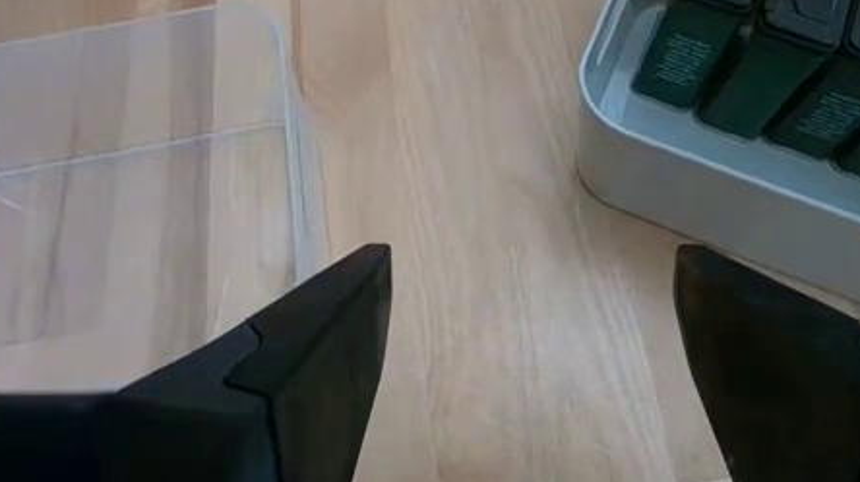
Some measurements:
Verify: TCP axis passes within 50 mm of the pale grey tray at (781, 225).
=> no
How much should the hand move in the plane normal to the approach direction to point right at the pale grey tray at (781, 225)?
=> 104 mm to the right, then 50 mm down
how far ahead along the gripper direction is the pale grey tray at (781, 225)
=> 114 mm
